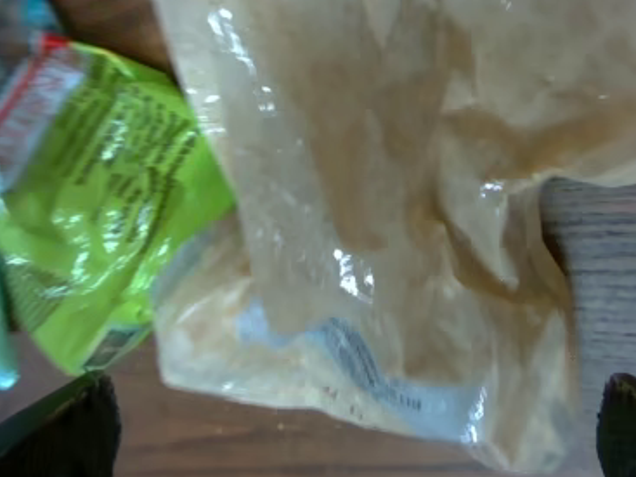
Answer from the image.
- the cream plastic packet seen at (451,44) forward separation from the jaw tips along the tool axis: 2.0 in
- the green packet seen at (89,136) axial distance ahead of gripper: 3.4 in
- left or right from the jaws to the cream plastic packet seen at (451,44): Right
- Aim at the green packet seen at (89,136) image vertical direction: Up
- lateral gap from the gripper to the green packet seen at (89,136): Left: 3.2 in
